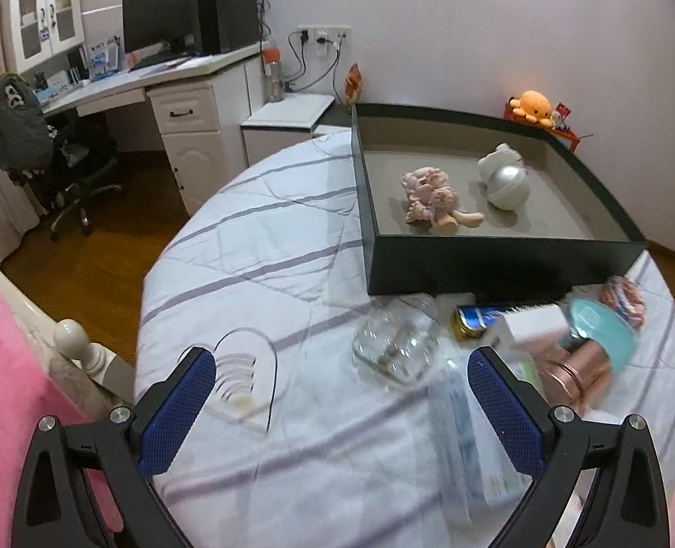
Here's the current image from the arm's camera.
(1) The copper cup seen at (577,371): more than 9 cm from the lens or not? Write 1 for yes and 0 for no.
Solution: 1
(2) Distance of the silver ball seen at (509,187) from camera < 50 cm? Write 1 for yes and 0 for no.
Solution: 1
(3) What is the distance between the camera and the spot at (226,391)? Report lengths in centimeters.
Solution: about 16.0 cm
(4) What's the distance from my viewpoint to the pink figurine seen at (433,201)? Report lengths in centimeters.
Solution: about 22.3 cm
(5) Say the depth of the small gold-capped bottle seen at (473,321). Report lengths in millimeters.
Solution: about 183 mm
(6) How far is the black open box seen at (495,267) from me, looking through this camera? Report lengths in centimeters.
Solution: about 18.8 cm
